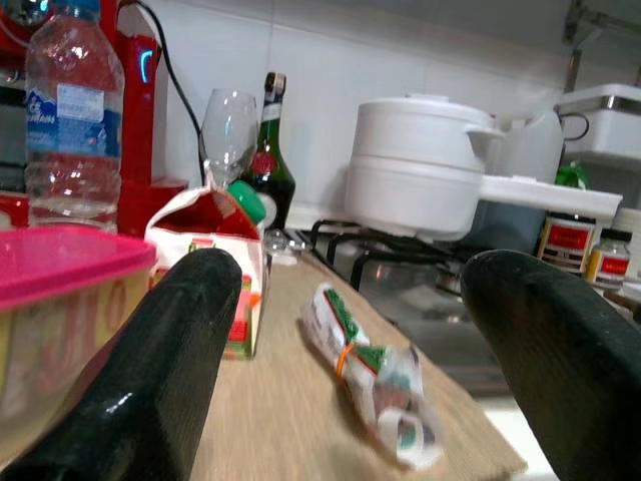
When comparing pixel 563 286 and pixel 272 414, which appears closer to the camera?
pixel 563 286

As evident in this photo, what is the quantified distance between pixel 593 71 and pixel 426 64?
0.357 meters

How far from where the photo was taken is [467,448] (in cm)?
17.2

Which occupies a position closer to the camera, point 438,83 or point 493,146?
point 493,146

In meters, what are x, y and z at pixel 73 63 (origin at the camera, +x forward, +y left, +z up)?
(0.283, 0.172, 0.119)

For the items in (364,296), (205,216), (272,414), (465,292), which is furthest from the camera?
(364,296)

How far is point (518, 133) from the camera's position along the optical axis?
0.576m

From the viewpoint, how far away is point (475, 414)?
0.194 meters

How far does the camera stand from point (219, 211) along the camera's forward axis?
0.223 meters

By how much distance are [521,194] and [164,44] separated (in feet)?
1.656

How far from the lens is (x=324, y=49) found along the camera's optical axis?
0.682m

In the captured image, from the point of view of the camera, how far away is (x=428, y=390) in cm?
20.4

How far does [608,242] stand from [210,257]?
0.673m

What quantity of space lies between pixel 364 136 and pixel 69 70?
35.3cm

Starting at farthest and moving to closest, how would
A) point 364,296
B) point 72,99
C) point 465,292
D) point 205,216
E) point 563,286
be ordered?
point 364,296
point 72,99
point 205,216
point 465,292
point 563,286

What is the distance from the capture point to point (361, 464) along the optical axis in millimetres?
163

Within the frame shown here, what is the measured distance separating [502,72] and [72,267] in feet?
2.728

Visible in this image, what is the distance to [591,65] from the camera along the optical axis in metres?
0.802

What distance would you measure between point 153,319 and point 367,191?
48.2cm

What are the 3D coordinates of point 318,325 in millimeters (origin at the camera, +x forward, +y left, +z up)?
(245, 0, -55)

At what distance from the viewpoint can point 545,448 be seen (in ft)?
0.250

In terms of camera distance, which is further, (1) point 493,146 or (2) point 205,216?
(1) point 493,146

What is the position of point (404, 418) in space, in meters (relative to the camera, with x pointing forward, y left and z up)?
(0.161, -0.034, -0.074)
